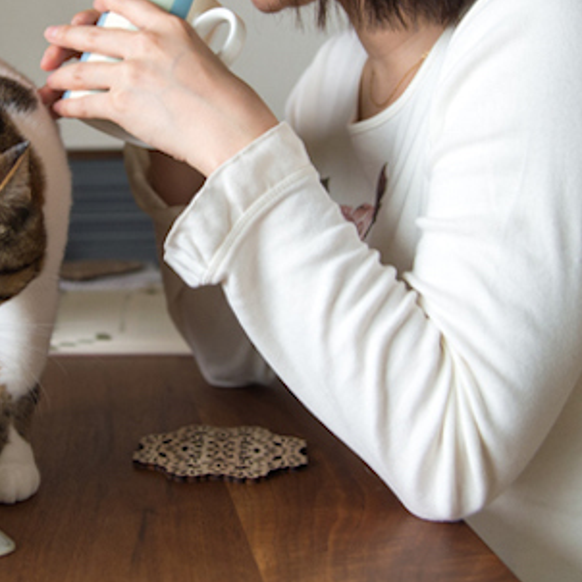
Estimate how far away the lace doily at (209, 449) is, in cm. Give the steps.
Opposite edges: (132, 453), (308, 458)
Real size ≈ 14.6 cm
Size in the image = sqrt((308 - 132)^2 + (458 - 453)^2) = 176 px
Focal length ≈ 910 px
Distance = focal length * real size / size in the image = 910 * 14.6 / 176 = 75.5 cm
